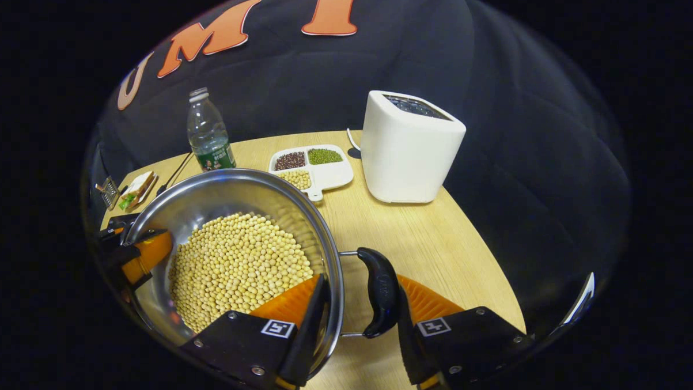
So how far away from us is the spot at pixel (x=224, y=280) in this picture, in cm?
15.1 cm
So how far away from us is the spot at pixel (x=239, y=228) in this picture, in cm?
20.5 cm
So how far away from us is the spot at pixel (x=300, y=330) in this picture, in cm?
6.4 cm
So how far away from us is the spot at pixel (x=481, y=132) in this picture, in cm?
48.0 cm
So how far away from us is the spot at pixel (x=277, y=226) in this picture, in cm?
21.4 cm
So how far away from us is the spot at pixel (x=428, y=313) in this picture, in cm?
7.4 cm
